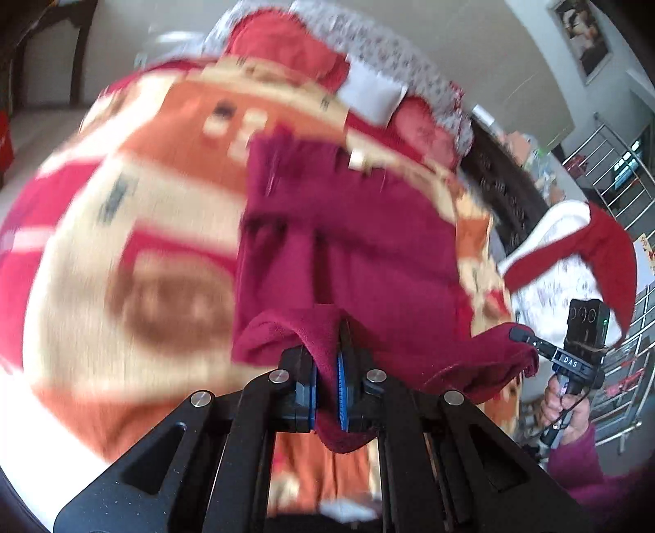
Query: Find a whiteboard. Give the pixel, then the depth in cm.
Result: I'd need a view that shows the whiteboard, and this one doesn't.
Query: The point at <283, 149> vs the point at <408, 399>, which is nearer the lens? Use a full sentence.
Result: Measured from the camera, the closer of the point at <283, 149> and the point at <408, 399> is the point at <408, 399>.
Query: How far does the maroon fleece garment @ <351, 247> lie from the point of view of this shot? Use a full sentence.
Result: The maroon fleece garment @ <351, 247> lies at roughly 33.2 centimeters from the camera.
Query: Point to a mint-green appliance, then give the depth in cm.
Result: I can't find the mint-green appliance in this picture.
